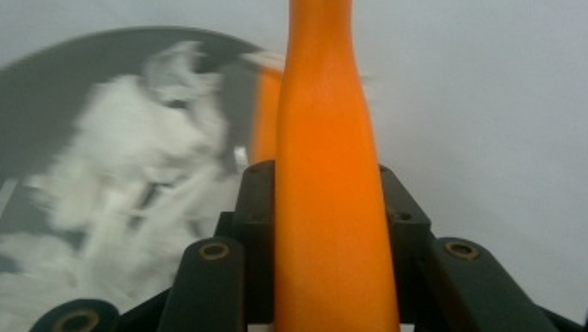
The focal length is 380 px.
How much distance separates the camera from pixel (9, 269)?
A) 21.9 cm
B) 43.4 cm
C) 15.5 cm
D) 30.8 cm
C

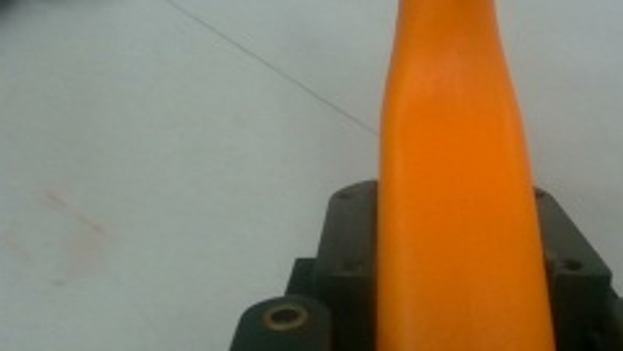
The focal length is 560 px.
How much distance separates the camera from pixel (430, 45)?
A) 5.9 cm
B) 3.7 cm
C) 9.3 cm
C

